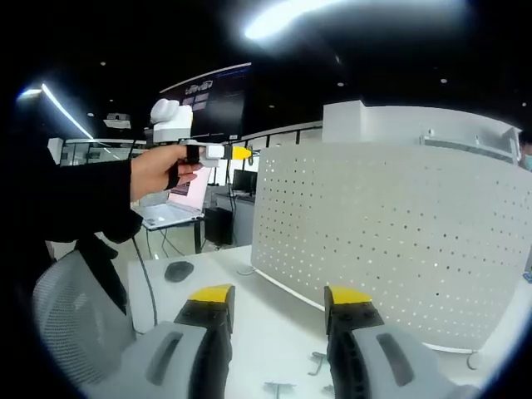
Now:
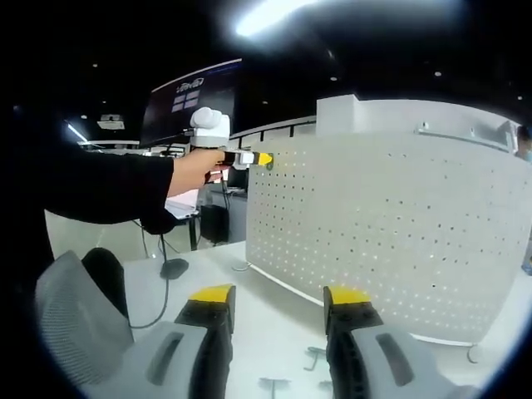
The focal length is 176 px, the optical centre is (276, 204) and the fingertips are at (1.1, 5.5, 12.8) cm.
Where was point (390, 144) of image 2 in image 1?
[394, 153]
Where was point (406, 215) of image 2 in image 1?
[412, 224]
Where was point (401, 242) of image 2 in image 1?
[407, 250]
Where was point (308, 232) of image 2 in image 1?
[315, 239]
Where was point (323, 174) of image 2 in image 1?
[331, 181]
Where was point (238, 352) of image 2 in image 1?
[240, 354]
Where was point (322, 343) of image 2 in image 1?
[325, 347]
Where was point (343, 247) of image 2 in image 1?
[350, 254]
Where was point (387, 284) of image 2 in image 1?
[392, 292]
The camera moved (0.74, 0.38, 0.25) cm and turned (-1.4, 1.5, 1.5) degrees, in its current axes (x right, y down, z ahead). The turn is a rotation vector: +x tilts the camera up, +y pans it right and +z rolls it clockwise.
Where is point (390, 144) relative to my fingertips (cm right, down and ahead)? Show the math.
Match in image 1: (394, 153)
Lens distortion: too large to triangulate
Depth ≈ 24.1 cm
Right of the camera ≈ 19.2 cm
Down from the camera ≈ -10.2 cm
From the fingertips = (right, down, depth) − fingertips = (19.2, -10.2, 24.1) − (1.1, 5.5, 12.8) = (18.1, -15.7, 11.3) cm
Is that point where the fingertips would close? no
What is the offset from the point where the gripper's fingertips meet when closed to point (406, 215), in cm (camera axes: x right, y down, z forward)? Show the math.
Match in image 1: (412, 224)
Lens distortion: too large to triangulate
Depth ≈ 23.0 cm
Right of the camera ≈ 21.2 cm
Down from the camera ≈ 1.9 cm
From the fingertips = (right, down, depth) − fingertips = (21.2, 1.9, 23.0) − (1.1, 5.5, 12.8) = (20.1, -3.6, 10.2) cm
Is that point where the fingertips would close? no
